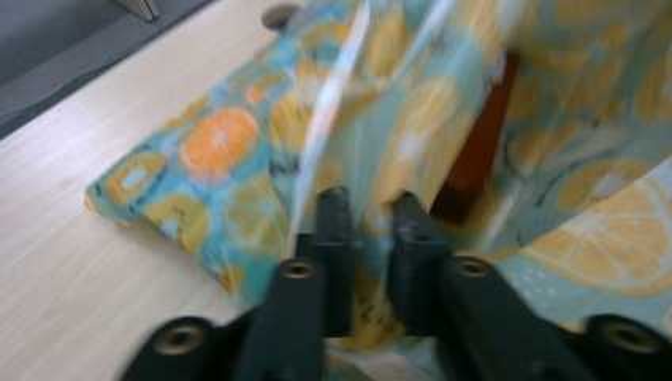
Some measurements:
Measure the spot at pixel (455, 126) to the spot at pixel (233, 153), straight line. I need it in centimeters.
14 centimeters
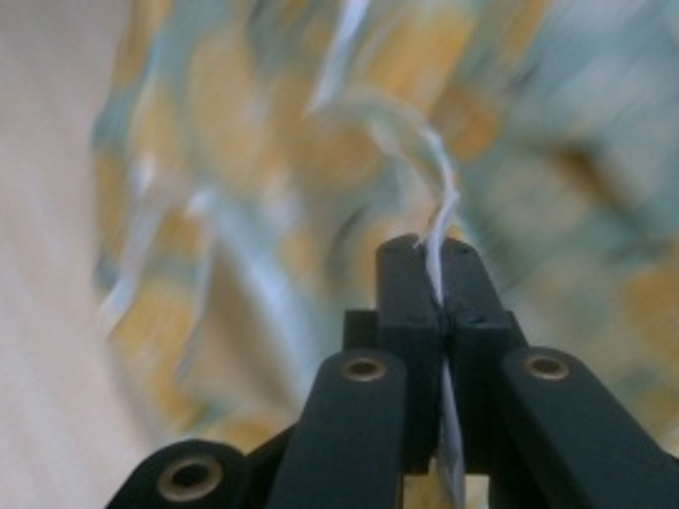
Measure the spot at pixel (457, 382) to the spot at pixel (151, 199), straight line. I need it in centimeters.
16 centimeters
